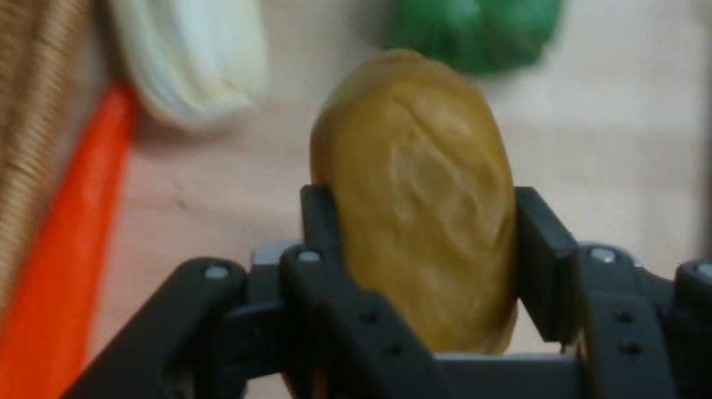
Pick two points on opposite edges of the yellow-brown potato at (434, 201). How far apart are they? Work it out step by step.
Actual size ~ 3.7 cm
Edges: (334, 201), (514, 201)
Size in the image = 514 - 334 = 180 px
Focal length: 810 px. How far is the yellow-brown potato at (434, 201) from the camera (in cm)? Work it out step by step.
Depth = focal length * actual size / size in the image = 810 * 3.7 / 180 = 16.6 cm
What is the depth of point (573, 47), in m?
0.336
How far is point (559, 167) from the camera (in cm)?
32.5
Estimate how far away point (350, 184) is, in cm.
17.0
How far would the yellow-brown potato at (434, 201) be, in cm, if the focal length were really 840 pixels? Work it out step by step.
Depth = focal length * actual size / size in the image = 840 * 3.7 / 180 = 17.3 cm
